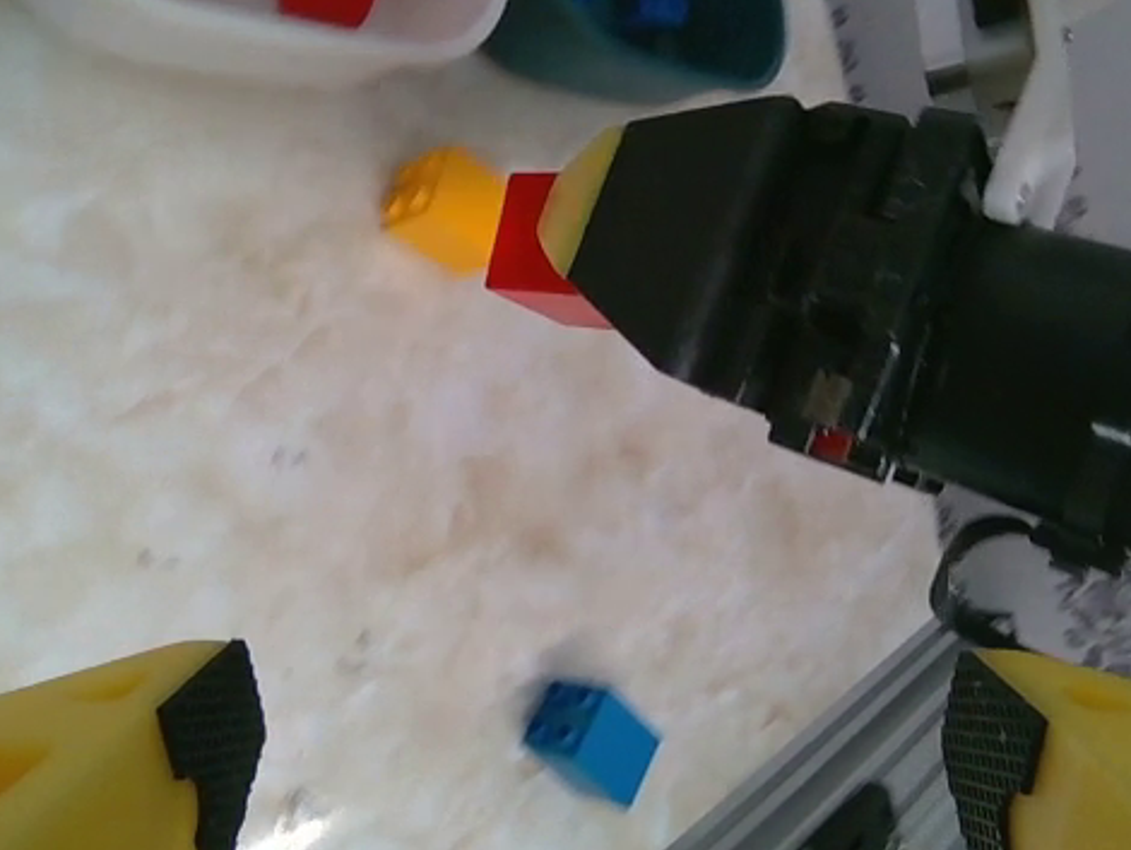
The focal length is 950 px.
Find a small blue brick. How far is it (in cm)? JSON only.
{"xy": [588, 735], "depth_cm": 35.8}
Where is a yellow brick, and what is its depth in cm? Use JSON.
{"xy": [443, 205], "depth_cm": 34.4}
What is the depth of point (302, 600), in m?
0.319
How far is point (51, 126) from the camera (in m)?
0.284
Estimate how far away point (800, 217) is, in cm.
18.6
